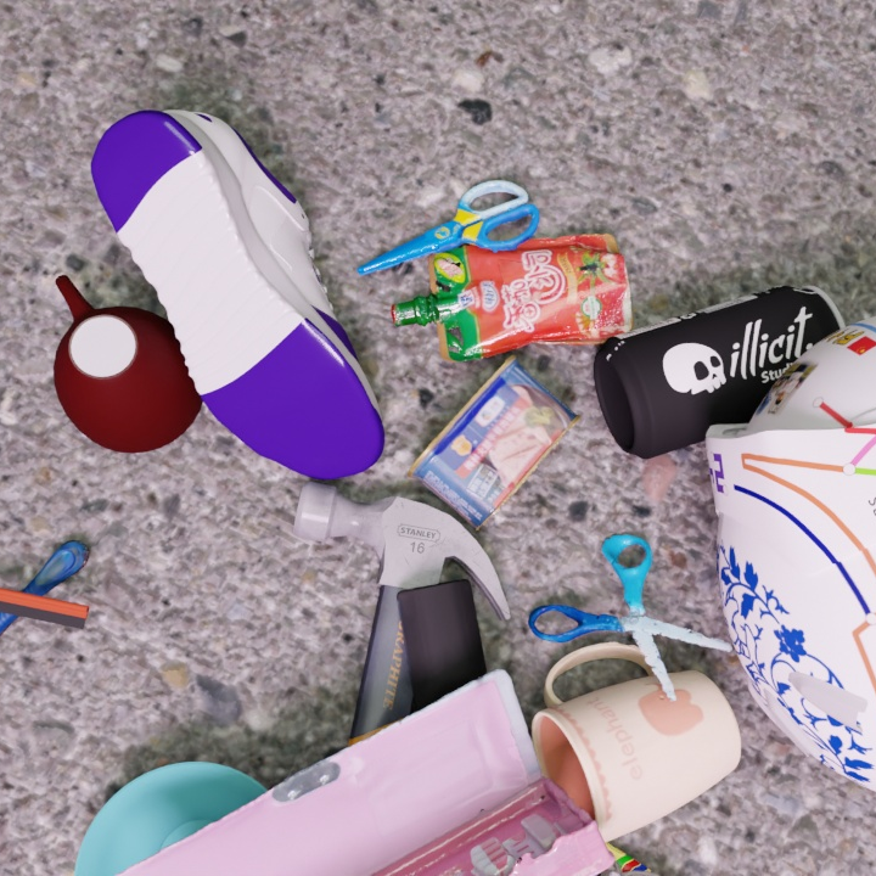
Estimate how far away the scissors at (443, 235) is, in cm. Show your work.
Edge pixels: (360, 266), (531, 236)
True size parallel to the image plane ~ 11.4 cm
Apparent size = sqrt((531 - 360)**2 + (266 - 236)**2) = 174 px
Focal length ~ 1120 px
Depth = focal length * true size / apparent size = 1120 * 11.4 / 174 = 73.4 cm
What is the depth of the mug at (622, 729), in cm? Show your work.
Edge pixels: (551, 778), (706, 675)
True size parallel to the image plane ~ 11.1 cm
Apparent size = sqrt((706 - 551)**2 + (778 - 675)**2) = 186 px
Depth = focal length * true size / apparent size = 1120 * 11.1 / 186 = 66.8 cm
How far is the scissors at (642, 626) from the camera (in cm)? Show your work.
Edge pixels: (612, 535), (724, 651)
True size parallel to the image plane ~ 9.7 cm
Apparent size = sqrt((724 - 612)**2 + (651 - 535)**2) = 161 px
Depth = focal length * true size / apparent size = 1120 * 9.7 / 161 = 67.5 cm
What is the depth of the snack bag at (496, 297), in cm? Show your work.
Edge pixels: (390, 313), (629, 281)
True size parallel to the image plane ~ 15.8 cm
Apparent size = sqrt((629 - 390)**2 + (313 - 281)**2) = 241 px
Depth = focal length * true size / apparent size = 1120 * 15.8 / 241 = 73.4 cm
